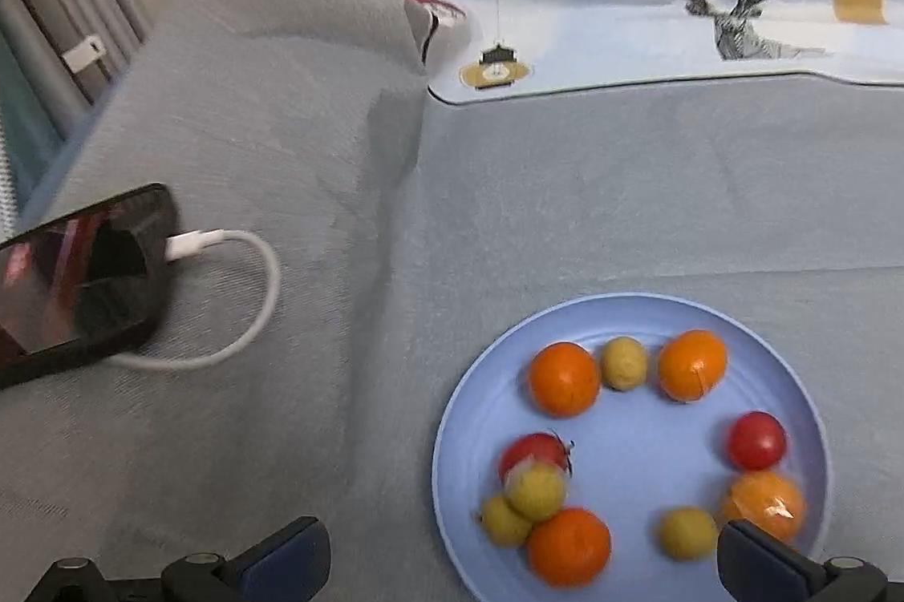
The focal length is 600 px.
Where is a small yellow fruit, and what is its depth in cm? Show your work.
Position in the image: (533, 486)
Endpoints: (511, 470), (561, 508)
Apparent size = sqrt((561 - 511)^2 + (508 - 470)^2) = 63 px
Real size: about 2.8 cm
Distance from the camera = focal length * real size / apparent size = 600 * 2.8 / 63 = 26.7 cm
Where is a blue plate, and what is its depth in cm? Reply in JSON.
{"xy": [649, 453], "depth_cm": 29.9}
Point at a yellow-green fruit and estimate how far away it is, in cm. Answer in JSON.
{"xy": [689, 532], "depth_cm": 26.3}
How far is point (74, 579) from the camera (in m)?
0.074
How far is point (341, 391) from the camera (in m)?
0.278
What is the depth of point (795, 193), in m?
0.381
